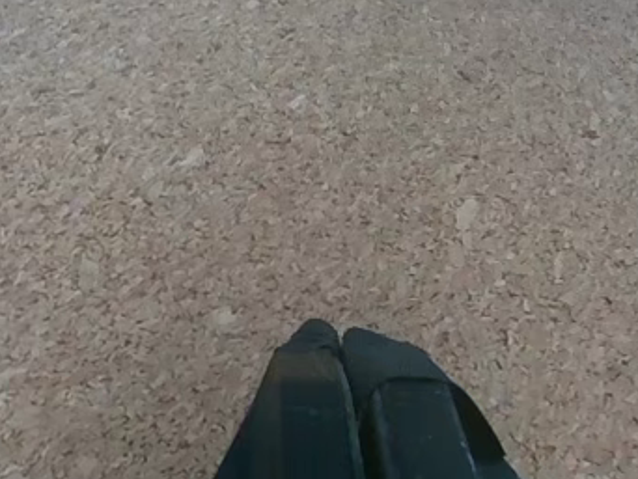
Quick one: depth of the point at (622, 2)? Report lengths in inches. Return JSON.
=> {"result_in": 7.3}
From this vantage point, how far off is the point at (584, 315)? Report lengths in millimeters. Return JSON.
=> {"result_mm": 120}
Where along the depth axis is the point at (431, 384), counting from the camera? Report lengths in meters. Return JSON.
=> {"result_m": 0.080}
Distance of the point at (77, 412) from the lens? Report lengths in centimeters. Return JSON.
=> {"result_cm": 10.1}
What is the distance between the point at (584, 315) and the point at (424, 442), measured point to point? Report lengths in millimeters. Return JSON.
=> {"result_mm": 62}
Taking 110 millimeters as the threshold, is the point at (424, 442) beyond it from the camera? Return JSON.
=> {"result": false}
